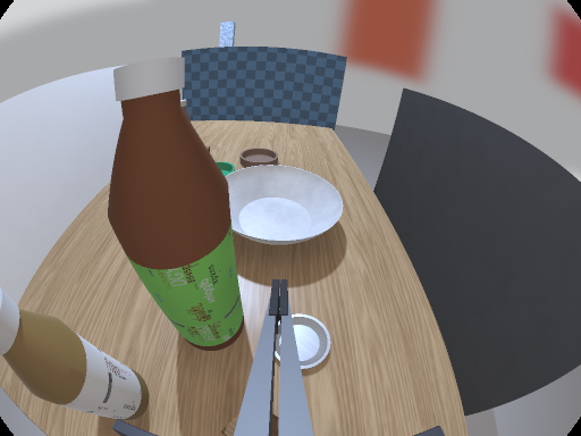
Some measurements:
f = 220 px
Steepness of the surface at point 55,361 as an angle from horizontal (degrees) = 66 deg
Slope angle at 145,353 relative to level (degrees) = 0 deg
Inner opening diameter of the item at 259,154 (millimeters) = 73 mm
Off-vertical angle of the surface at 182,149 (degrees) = 26 deg
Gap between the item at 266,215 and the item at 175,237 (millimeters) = 48 mm
